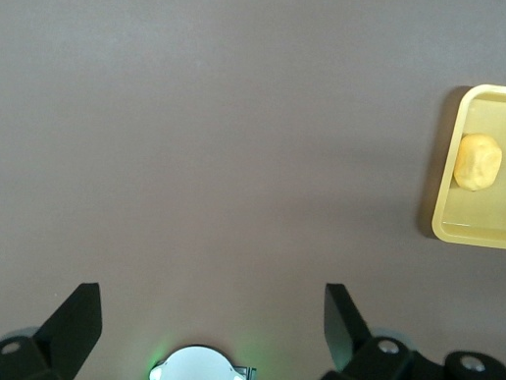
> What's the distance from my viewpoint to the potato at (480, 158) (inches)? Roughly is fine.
It's 23 inches away.
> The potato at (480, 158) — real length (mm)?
My estimate is 88 millimetres.
